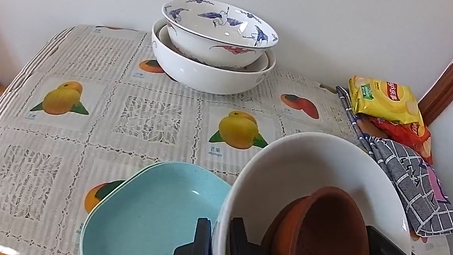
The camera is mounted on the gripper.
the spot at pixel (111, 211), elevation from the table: 22mm
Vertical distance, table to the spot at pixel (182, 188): 16mm
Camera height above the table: 221mm
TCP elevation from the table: 101mm
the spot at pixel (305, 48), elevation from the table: 58mm
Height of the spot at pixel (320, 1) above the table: 170mm
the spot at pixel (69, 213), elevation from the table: 0mm
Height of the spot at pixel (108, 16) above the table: 24mm
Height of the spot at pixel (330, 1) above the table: 181mm
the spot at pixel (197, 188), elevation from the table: 21mm
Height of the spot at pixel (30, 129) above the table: 0mm
